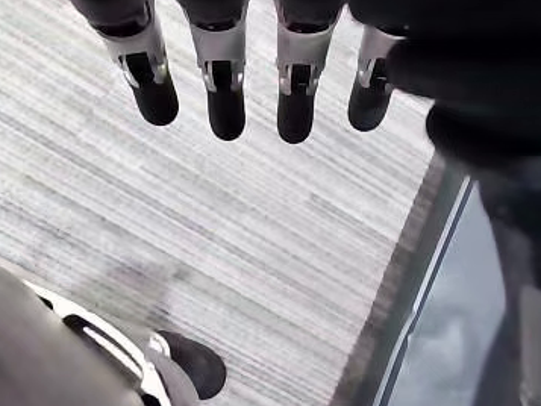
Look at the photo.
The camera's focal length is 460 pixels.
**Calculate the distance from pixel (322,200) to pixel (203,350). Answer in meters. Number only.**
0.26

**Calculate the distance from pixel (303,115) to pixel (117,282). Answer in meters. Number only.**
0.43

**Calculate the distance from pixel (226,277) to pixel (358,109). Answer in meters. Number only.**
0.44

